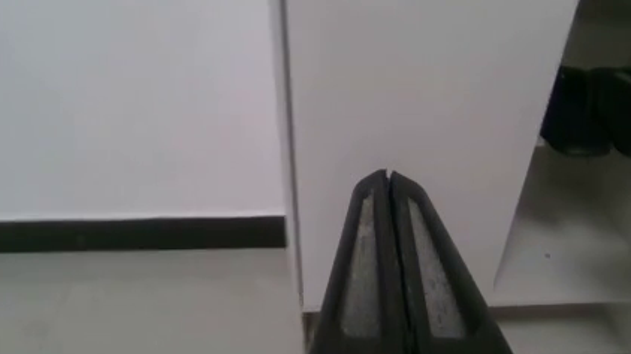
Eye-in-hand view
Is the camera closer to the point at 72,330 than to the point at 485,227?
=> No.
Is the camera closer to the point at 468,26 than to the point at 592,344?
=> Yes.
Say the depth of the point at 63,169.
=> 798 millimetres.
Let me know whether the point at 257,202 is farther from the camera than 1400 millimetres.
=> No.
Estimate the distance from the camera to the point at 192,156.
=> 784 millimetres.
